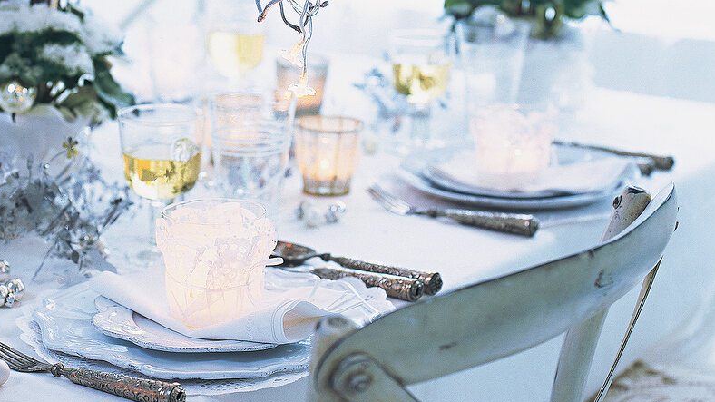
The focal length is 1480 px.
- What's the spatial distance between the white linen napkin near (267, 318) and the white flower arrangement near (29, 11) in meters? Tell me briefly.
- It comes to 0.6 m.
